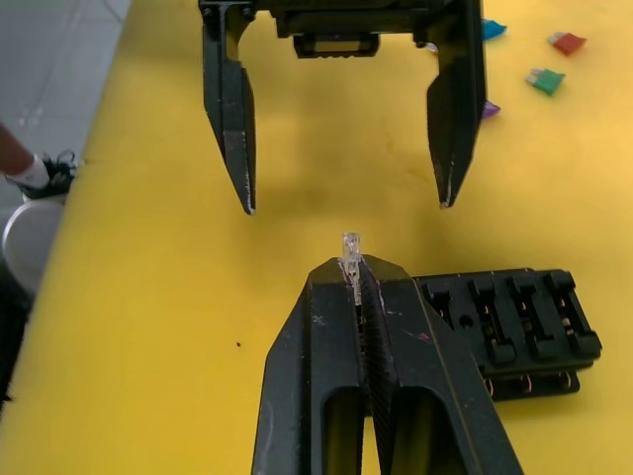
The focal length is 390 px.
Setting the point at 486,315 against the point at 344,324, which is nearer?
the point at 344,324

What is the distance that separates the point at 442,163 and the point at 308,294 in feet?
0.287

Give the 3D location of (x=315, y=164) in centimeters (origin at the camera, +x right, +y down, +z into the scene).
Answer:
(-0.1, -3.6, 19.7)

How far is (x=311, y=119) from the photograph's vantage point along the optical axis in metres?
0.211

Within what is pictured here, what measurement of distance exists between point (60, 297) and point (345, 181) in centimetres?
13.4

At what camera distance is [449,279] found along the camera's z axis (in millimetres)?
146

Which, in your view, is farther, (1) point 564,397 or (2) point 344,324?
(1) point 564,397

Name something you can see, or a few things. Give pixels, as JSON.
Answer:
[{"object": "small clear fuse", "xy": [348, 248]}]

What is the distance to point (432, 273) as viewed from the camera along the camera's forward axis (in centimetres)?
17.1

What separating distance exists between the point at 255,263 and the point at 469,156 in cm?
9.4

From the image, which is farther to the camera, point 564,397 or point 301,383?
point 564,397

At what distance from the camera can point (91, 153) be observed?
0.197 meters

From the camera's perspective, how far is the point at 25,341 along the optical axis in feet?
0.487

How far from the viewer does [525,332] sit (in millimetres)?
140

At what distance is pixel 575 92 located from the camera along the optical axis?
238 millimetres

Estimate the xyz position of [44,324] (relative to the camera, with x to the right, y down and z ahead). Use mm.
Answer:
(-108, 35, 152)

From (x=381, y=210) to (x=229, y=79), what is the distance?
0.091 m

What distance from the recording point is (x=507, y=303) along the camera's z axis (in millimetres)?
142
